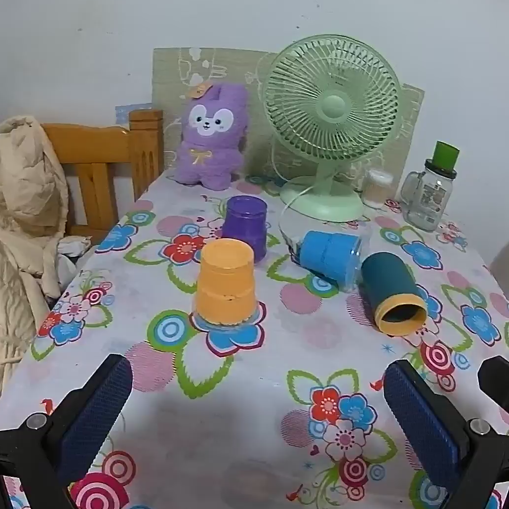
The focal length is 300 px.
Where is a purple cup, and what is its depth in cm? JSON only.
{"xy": [245, 216], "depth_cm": 37.3}
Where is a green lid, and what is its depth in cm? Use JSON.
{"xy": [445, 153], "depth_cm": 47.8}
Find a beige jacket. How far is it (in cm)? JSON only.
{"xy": [1, 254], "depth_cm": 37.9}
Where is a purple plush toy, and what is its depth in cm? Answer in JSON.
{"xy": [215, 120], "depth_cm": 53.2}
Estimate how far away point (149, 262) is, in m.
0.398
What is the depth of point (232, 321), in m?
0.319
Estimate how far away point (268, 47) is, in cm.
49.6
